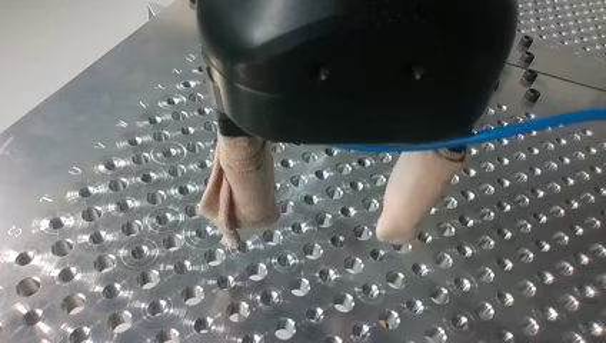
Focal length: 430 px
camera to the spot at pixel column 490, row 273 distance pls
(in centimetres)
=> roughly 20.7 centimetres
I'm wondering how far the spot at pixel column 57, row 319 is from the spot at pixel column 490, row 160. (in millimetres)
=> roughly 239 millimetres
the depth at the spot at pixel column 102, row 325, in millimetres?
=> roughly 164 millimetres
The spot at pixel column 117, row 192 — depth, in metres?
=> roughly 0.207 metres
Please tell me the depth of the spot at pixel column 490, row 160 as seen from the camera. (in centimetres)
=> roughly 26.6 centimetres
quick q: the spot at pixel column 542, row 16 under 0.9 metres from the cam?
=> yes
